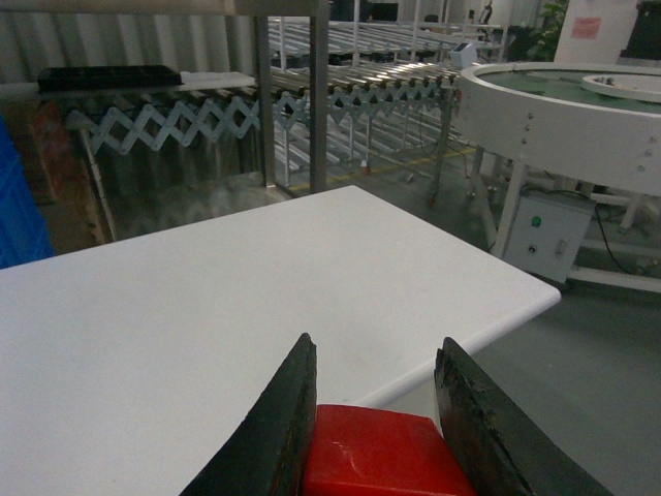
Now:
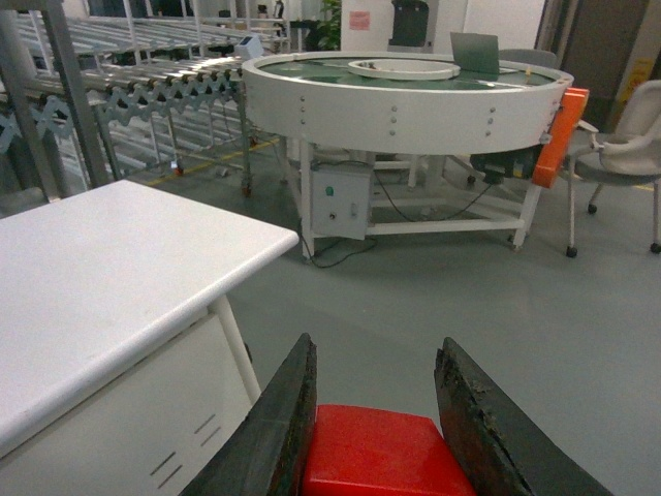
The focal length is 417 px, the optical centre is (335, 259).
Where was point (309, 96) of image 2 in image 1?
[540, 114]
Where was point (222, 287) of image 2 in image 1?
[476, 344]
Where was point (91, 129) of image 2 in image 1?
[323, 128]
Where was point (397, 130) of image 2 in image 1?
[649, 166]
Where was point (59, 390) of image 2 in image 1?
hidden
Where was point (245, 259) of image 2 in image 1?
[501, 313]
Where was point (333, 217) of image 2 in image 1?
[532, 251]
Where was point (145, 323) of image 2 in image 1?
[398, 372]
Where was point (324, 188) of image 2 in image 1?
[531, 217]
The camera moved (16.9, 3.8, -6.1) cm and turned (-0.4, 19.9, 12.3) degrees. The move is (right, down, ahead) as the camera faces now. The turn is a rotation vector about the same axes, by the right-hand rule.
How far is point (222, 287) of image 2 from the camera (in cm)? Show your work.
Same point in image 1: (476, 344)
Lens distortion: small
Corrected for the turn = (476, 344) rotated by (0.4, -19.9, -12.3) degrees = (341, 321)
Disparity in x = 341 - 222 = 119 px
Pixels from centre = 341 - 335 = 6 px
Depth = (focal length · move right - pixels from centre · move ahead) / disparity = (417 · 16.9 - 6 · (-6.1)) / 119 = (7047.3 - (-36.6)) / 119 = 7083.9 / 119 = 59.5 cm
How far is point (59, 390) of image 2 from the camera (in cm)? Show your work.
Same point in image 1: hidden, so can't triangulate
Estimated depth ≈ 42.2 cm
